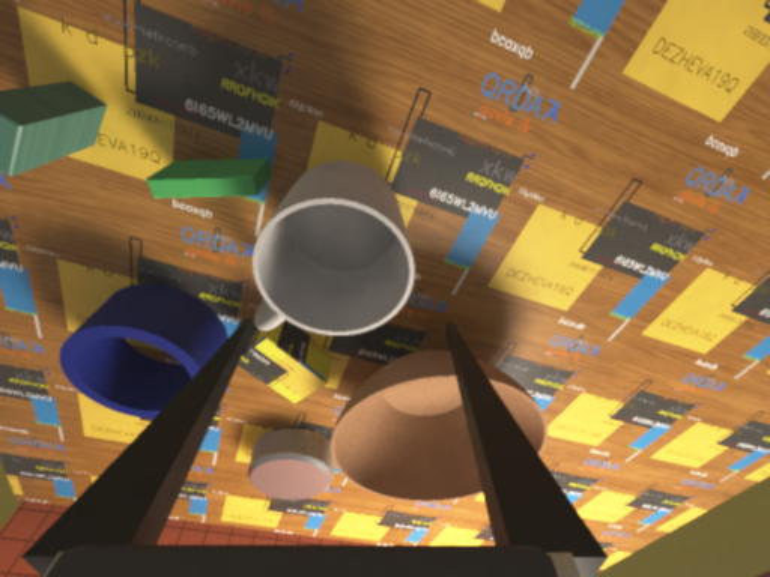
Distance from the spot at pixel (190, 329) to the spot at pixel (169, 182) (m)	0.11 m
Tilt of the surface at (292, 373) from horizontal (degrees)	0 deg
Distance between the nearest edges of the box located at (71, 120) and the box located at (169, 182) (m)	0.04 m
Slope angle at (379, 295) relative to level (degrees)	88 deg
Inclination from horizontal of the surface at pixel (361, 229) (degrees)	0 deg
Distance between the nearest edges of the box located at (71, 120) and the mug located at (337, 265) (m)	0.10 m
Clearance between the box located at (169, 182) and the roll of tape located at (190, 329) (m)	0.09 m
